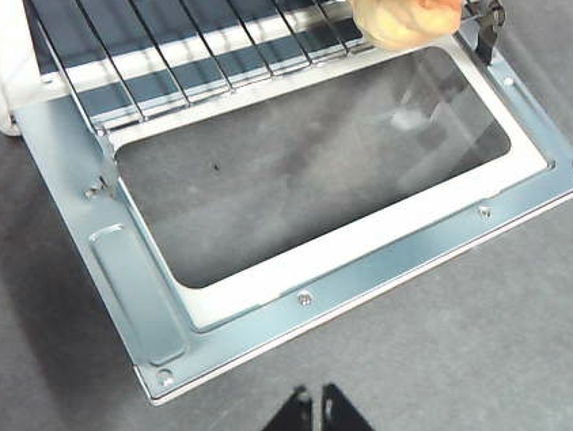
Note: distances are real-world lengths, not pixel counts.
Q: I'm wondering how far the spot at pixel (x=179, y=113) is from the spot at pixel (x=25, y=14).
A: 8.7 cm
Q: The spot at pixel (x=250, y=310) and the spot at pixel (x=232, y=249): which one is nearer to the camera?
A: the spot at pixel (x=250, y=310)
Q: The spot at pixel (x=0, y=288) is how far from the camera?
A: 31.4 cm
Q: What's the distance from my viewpoint to the spot at pixel (x=25, y=14)?
A: 27.2 cm
Q: In this picture, how far from the camera is the spot at pixel (x=179, y=113)?
A: 33.5 cm
